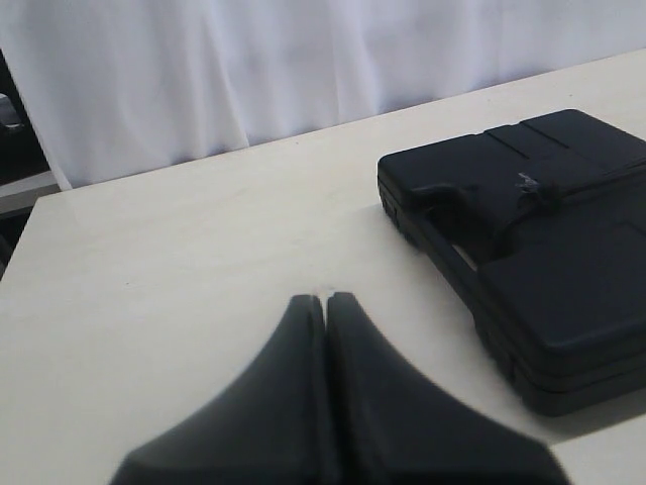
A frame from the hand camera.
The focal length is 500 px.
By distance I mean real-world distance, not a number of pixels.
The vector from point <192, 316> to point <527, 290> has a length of 252 millimetres.
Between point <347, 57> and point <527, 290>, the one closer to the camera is point <527, 290>.
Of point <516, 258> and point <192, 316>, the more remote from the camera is point <192, 316>.
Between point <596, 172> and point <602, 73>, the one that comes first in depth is point <596, 172>.
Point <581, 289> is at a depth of 279 millimetres.
